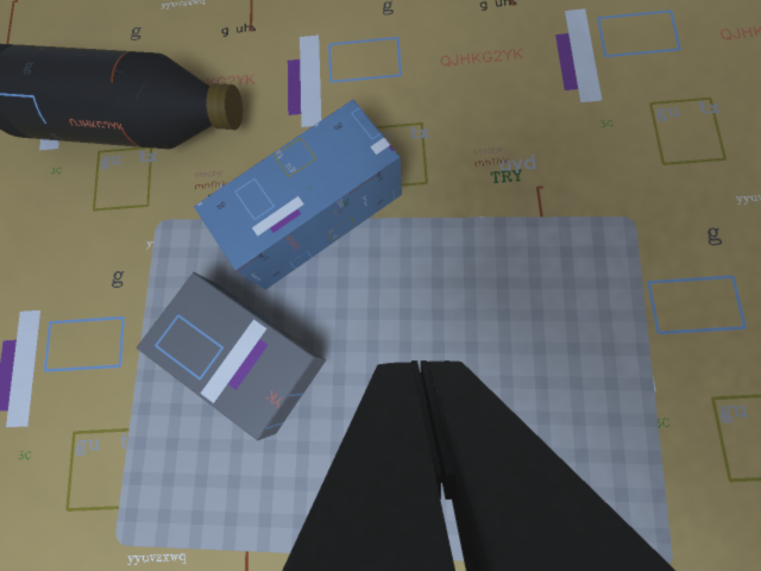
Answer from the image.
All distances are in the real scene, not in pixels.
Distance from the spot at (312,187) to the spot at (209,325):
0.106 m
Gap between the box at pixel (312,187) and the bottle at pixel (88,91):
0.052 m
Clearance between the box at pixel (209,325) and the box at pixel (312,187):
0.016 m
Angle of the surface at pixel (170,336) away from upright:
90 deg
